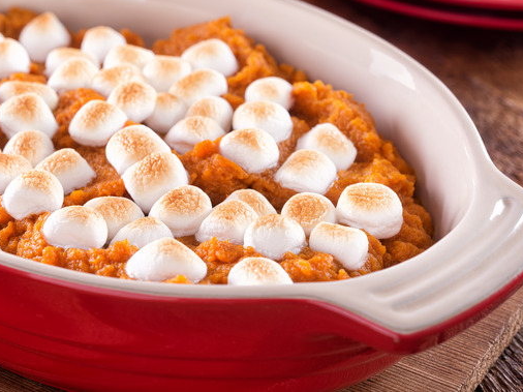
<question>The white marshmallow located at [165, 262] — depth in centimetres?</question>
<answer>39.6 centimeters.</answer>
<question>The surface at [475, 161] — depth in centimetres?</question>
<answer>43.7 centimeters.</answer>
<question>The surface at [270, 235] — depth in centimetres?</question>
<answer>41.6 centimeters.</answer>
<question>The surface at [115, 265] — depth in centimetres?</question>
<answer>41.0 centimeters.</answer>
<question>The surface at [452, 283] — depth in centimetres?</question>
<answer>36.9 centimeters.</answer>
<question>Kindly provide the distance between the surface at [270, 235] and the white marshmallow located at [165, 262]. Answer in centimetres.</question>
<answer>4.2 centimeters.</answer>
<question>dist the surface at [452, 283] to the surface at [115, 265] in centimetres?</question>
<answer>10.9 centimeters.</answer>
